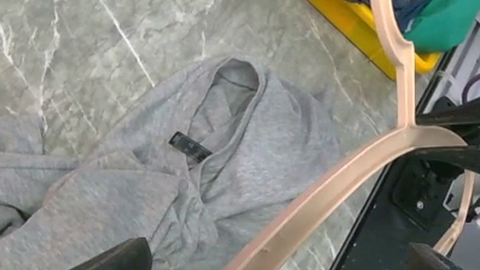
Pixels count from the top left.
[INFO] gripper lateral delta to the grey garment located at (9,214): 20.4 centimetres left.
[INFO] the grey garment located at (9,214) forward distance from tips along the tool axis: 12.2 centimetres.
